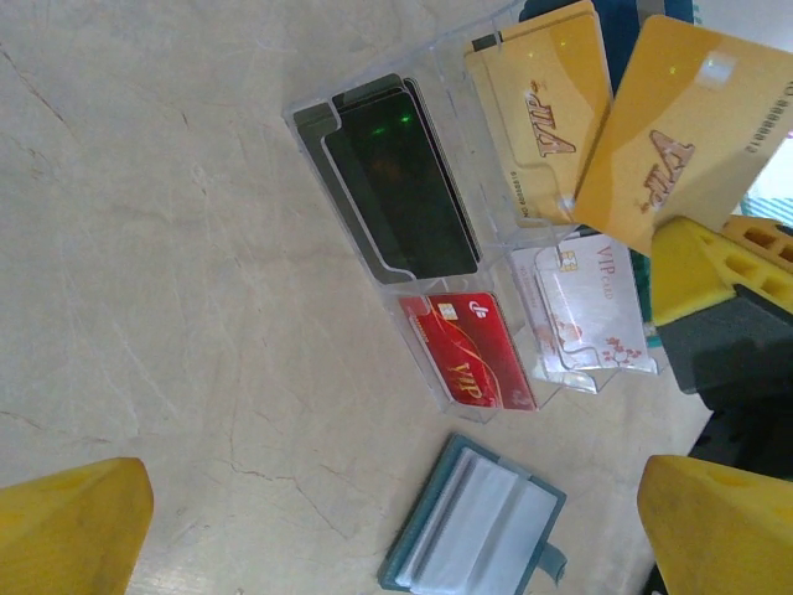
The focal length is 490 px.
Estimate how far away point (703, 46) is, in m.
0.152
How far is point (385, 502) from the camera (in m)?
0.290
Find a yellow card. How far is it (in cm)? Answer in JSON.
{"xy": [700, 118], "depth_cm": 16.5}
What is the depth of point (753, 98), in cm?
15.1
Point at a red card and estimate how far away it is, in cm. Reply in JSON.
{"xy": [464, 334], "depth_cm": 25.6}
